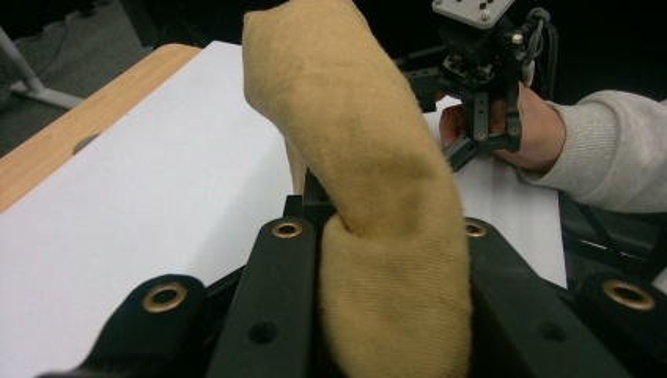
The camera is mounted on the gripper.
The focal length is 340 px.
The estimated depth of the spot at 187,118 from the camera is 42 centimetres.
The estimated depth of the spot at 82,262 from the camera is 29 centimetres.
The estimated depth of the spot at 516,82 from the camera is 26 centimetres.
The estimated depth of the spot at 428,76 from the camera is 30 centimetres.
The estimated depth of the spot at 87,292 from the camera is 27 centimetres.
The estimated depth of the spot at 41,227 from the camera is 31 centimetres.
